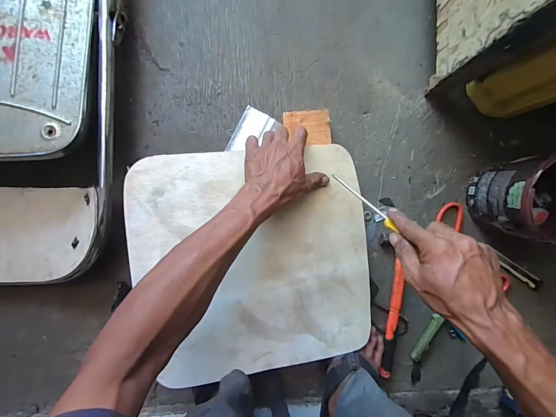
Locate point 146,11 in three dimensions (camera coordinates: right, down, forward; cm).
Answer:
(-22.7, -34.1, 52.4)

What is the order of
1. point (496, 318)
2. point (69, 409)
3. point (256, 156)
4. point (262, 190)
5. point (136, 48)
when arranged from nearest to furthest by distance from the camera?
point (69, 409), point (496, 318), point (262, 190), point (256, 156), point (136, 48)

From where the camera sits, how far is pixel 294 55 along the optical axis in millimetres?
537

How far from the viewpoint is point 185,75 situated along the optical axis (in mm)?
531

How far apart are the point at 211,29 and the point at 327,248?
0.433 meters

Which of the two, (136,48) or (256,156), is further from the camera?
(136,48)

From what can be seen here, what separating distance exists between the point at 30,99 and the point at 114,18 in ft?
0.581

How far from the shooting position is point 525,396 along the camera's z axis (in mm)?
284

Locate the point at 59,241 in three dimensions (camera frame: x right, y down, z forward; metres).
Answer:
(-0.362, 0.055, 0.500)

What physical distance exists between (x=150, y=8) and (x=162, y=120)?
19.3 cm

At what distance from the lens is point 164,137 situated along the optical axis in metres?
0.535

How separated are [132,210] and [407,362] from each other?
1.861 feet

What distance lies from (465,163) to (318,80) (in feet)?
1.021

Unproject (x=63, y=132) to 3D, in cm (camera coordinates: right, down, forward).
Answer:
(-32.6, -11.6, 45.9)

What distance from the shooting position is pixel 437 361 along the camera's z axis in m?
0.584

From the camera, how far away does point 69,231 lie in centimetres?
49.5

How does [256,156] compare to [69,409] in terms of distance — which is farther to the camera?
[256,156]

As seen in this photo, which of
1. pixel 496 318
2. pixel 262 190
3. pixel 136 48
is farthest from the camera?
pixel 136 48

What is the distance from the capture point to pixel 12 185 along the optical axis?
0.508 metres

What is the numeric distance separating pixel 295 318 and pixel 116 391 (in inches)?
12.35

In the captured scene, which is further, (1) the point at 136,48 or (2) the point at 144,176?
(1) the point at 136,48

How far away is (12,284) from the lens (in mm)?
507

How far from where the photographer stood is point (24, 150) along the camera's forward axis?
45.3cm
